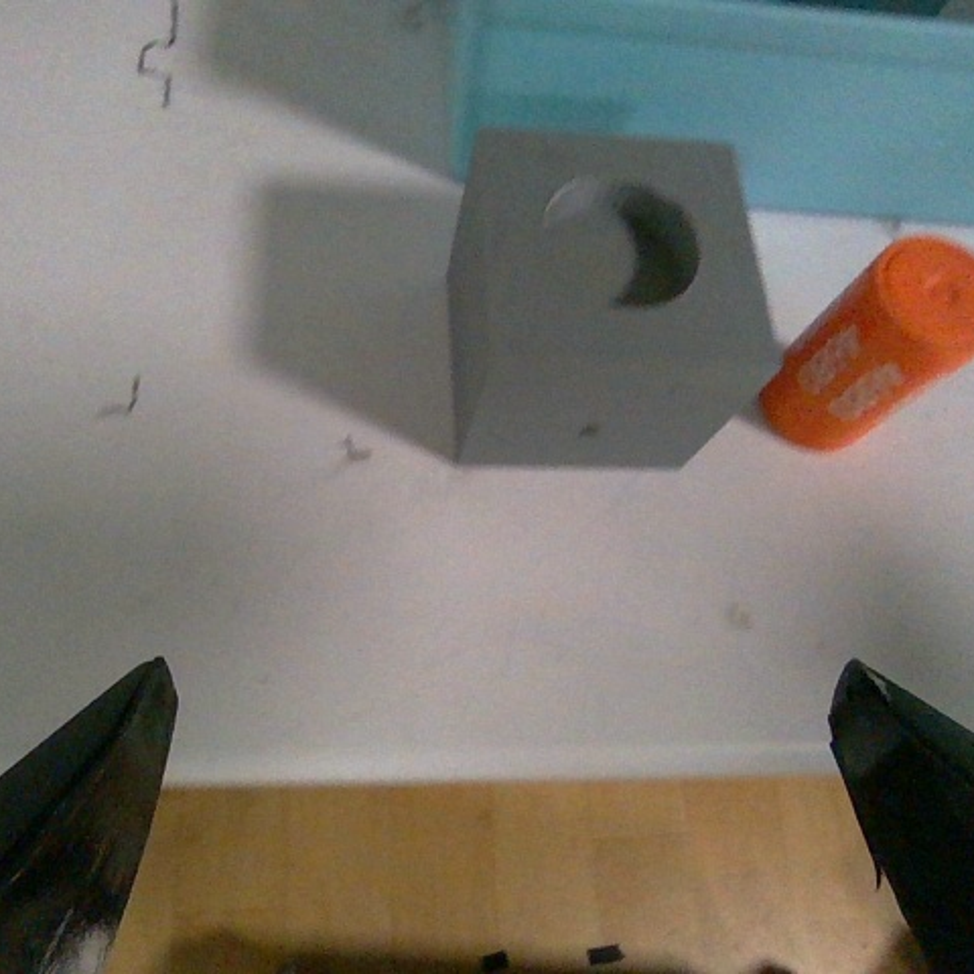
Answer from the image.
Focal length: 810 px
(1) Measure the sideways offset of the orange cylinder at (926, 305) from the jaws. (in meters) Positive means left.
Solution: -0.158
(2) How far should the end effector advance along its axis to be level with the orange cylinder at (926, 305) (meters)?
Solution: 0.179
